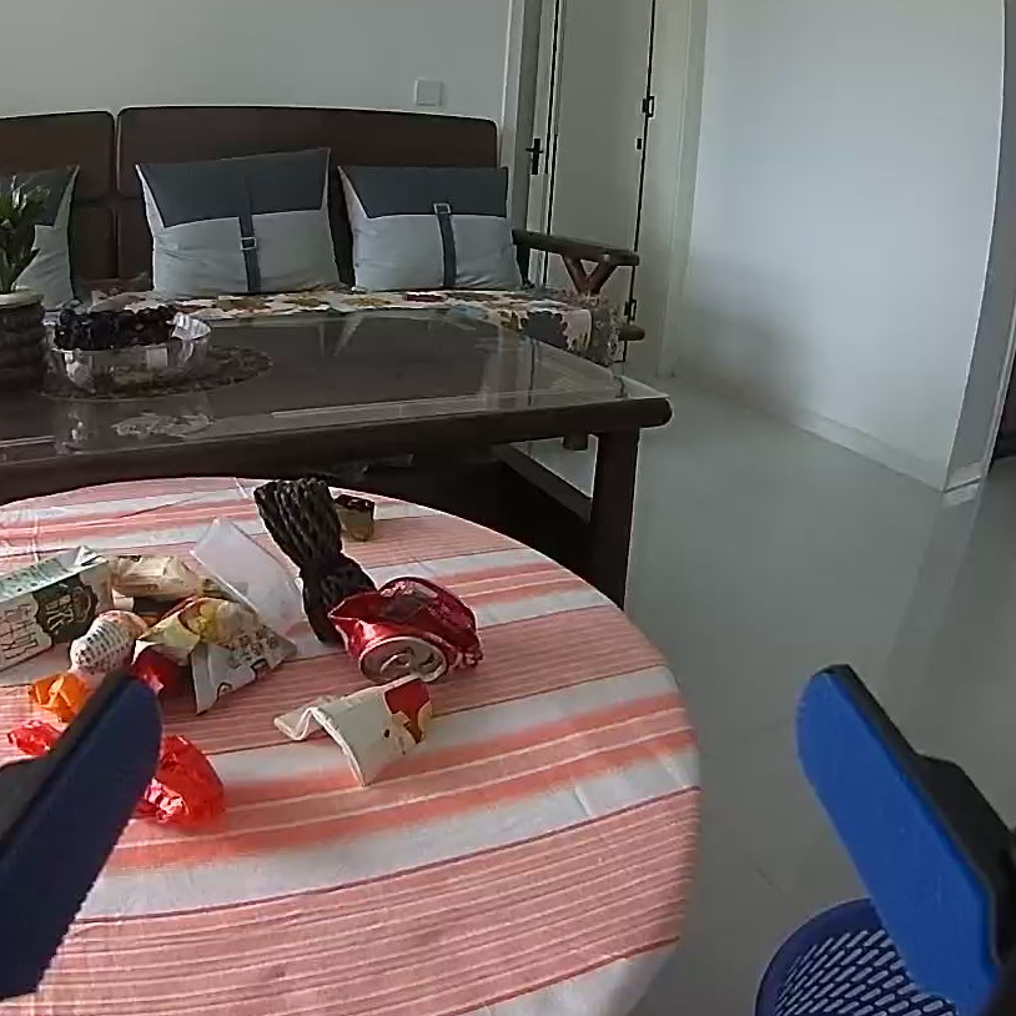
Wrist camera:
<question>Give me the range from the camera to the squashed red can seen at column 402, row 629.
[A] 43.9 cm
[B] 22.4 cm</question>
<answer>A</answer>
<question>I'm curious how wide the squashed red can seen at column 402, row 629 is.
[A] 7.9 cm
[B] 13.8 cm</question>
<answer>A</answer>
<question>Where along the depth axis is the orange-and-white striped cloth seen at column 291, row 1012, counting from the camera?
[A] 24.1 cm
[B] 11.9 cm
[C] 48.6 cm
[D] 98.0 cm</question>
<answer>A</answer>
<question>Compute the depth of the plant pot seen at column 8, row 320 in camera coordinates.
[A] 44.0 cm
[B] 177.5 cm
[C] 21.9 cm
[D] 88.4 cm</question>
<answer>D</answer>
